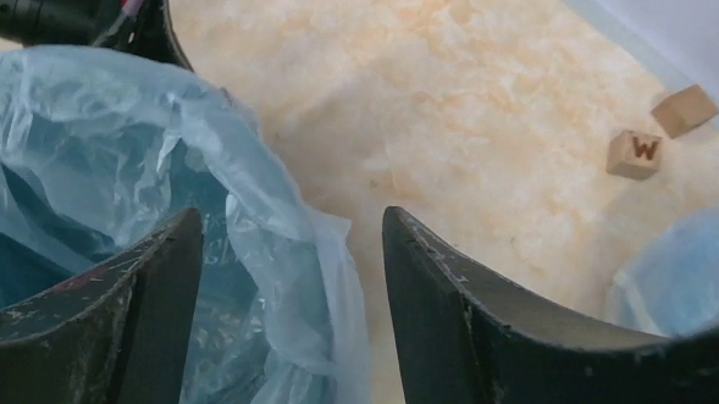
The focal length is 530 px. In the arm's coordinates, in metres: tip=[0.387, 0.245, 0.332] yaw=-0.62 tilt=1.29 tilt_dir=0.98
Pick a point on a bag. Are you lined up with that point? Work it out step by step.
Bag: at (33, 121)
Where the gripper would land, going straight down: (302, 248)
Error right in the picture ≈ -0.115 m
Error up in the picture ≈ 0.058 m
Picture right, in the arm's axes = (cos(yaw), sin(yaw)) = (cos(-0.62), sin(-0.62)) = (0.814, -0.581)
Picture up, in the arm's axes = (-sin(yaw), cos(yaw)) = (0.581, 0.814)
Move = error right × picture right + error up × picture up = -0.115 × (0.814, -0.581) + 0.058 × (0.581, 0.814) = (-0.060, 0.114) m
New position = tip + move = (0.387, 0.245) + (-0.060, 0.114) = (0.327, 0.359) m
Length of the move = √((-0.060)² + 0.114²) = 0.129 m
Lined up (within 0.02 m)? 0.129 ≥ 0.02, so no
